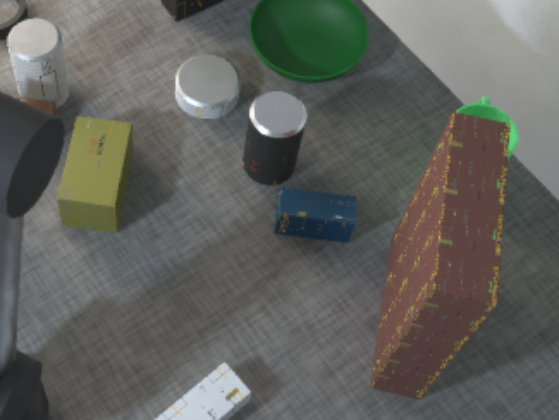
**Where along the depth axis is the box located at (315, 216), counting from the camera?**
110.7 cm

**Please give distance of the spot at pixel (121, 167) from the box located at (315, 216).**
23.4 cm

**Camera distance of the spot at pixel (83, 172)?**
107.8 cm

